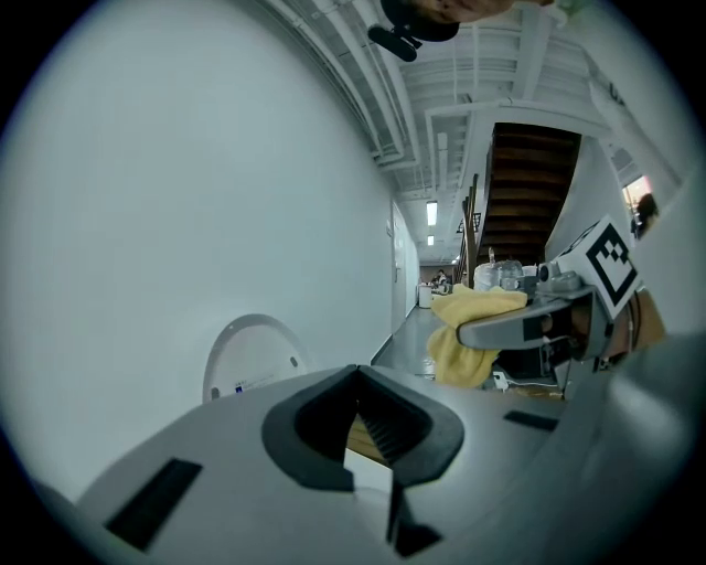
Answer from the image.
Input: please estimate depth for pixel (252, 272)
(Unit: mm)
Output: 482
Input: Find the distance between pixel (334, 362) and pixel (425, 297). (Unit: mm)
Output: 4270
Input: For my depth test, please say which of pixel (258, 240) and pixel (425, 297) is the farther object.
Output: pixel (425, 297)
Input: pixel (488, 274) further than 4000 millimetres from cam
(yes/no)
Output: no
